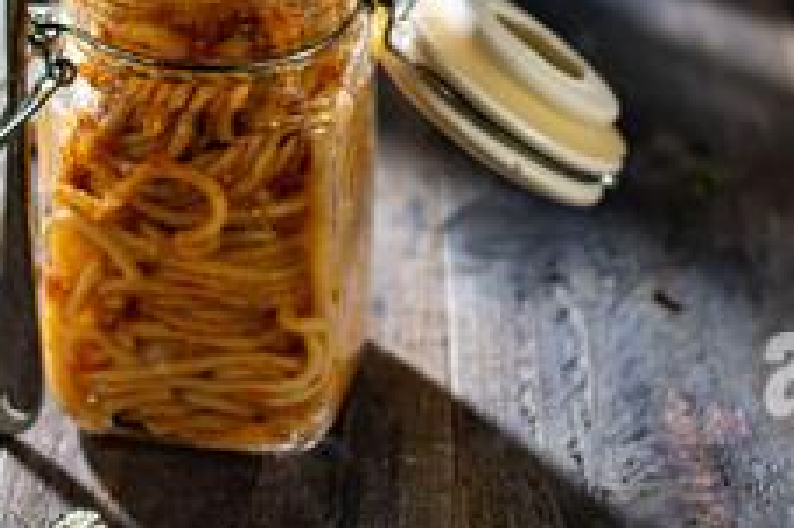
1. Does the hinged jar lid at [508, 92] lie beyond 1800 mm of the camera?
no
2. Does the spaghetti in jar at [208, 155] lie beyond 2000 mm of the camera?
no
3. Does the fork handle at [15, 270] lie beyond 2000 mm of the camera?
no
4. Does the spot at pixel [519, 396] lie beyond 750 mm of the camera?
yes
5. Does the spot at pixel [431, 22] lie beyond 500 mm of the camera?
yes
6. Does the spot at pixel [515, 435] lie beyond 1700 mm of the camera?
no
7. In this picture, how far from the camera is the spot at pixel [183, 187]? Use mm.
999 mm
